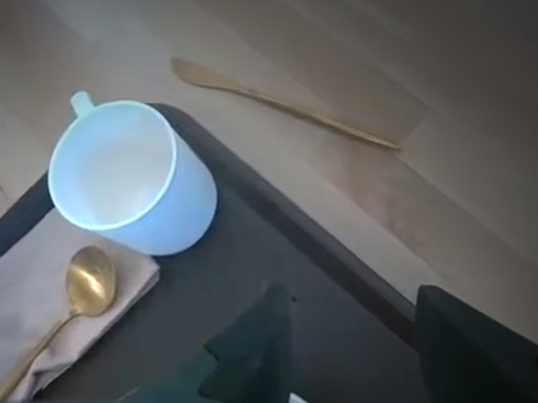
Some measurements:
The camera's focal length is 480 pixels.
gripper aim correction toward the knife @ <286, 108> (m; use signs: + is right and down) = (-0.03, -0.02)
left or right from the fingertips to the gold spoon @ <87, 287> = left
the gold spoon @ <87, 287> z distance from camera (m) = 0.36
